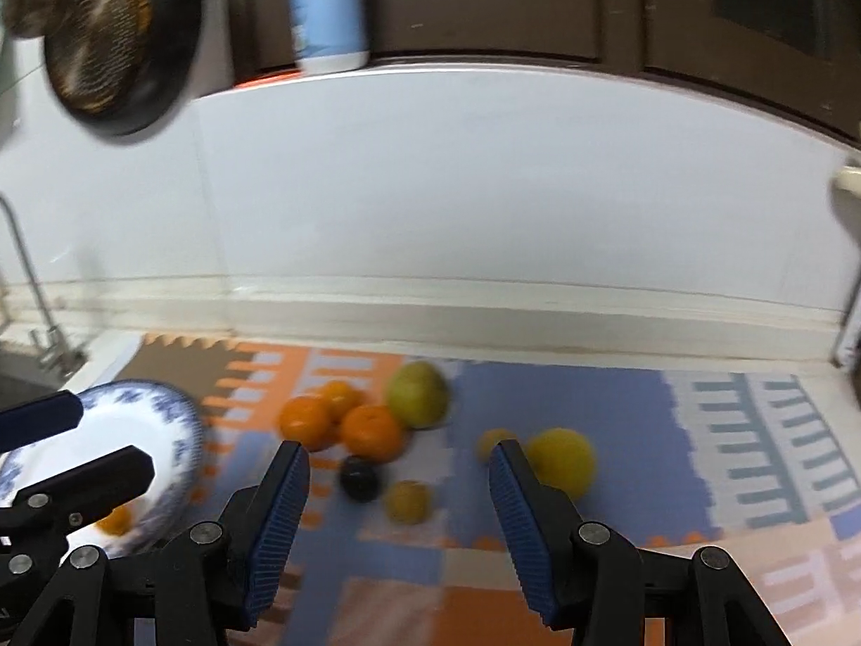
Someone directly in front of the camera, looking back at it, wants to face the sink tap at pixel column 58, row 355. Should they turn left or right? right
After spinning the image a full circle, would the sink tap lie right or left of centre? left
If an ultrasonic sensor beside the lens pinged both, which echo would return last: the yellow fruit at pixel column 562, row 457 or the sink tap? the sink tap
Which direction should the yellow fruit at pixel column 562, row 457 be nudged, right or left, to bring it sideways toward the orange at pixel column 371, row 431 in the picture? left
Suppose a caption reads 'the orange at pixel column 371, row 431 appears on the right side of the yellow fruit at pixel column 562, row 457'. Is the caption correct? no
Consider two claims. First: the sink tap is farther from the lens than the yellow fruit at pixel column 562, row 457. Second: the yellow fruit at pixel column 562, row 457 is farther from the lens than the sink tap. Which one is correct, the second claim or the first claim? the first claim
